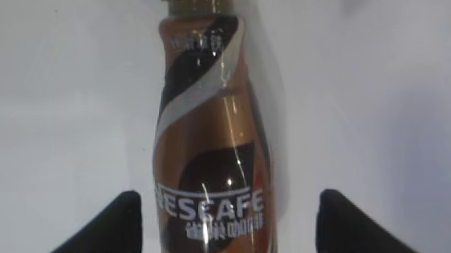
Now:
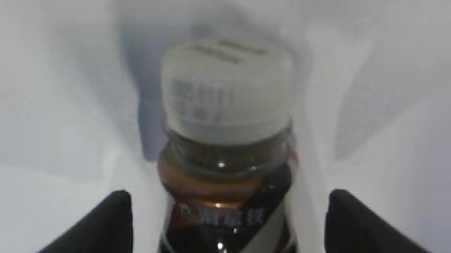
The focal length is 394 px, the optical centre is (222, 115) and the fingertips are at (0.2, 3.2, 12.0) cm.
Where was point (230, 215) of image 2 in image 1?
[200, 39]
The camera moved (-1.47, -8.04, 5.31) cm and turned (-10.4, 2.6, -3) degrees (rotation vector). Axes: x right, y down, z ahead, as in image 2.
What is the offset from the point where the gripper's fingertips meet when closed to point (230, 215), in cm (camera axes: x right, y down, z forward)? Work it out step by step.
Match in image 1: (200, 39)
Lens distortion: small
With the camera's turn undone = (200, 39) rotated by (10.4, -2.6, 3) degrees = (186, -41)
Disparity in y = -41 − 215 = -256 px
Pixels from centre = -41 − 115 = -156 px
Depth = (focal length × move down − pixels from centre × move ahead) ÷ disparity = (394 × (-8.04) − (-156) × 5.31) ÷ (-256) = (-3167.76 − (-828.36)) ÷ (-256) = -2339.4 ÷ (-256) = 9.1 cm
Right of the camera = (x − centre x) × depth ÷ focal length = (230 − 222) × 9.1 ÷ 394 = 0.2 cm
Down from the camera = (y − centre y) × depth ÷ focal length = (215 − 115) × 9.1 ÷ 394 = 2.3 cm
Offset = (right, down, depth) − fingertips = (0.2, 2.3, 9.1) − (0.2, 3.2, 12.0) = (0.0, -0.9, -2.9) cm
Is that point where the fingertips would close? no
